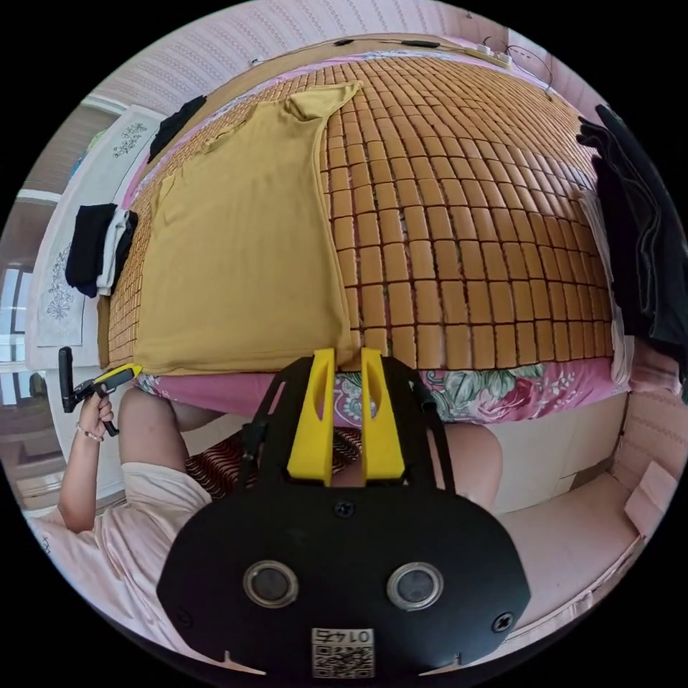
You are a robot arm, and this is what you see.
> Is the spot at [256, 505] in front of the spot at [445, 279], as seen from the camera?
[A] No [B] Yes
[B]
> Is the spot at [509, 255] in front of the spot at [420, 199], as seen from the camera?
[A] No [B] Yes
[B]
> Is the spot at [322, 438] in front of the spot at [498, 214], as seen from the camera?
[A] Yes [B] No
[A]
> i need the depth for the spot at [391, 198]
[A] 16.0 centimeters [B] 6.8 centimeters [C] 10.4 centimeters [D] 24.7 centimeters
[A]
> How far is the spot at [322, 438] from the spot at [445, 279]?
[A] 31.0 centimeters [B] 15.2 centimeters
[B]
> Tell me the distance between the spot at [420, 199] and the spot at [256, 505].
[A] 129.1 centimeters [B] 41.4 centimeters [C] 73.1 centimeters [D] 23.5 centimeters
[D]
